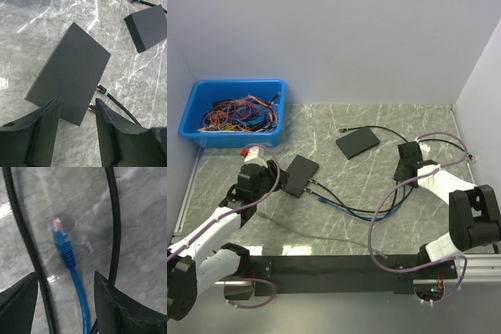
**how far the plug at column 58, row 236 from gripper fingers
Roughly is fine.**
around 0.03 m

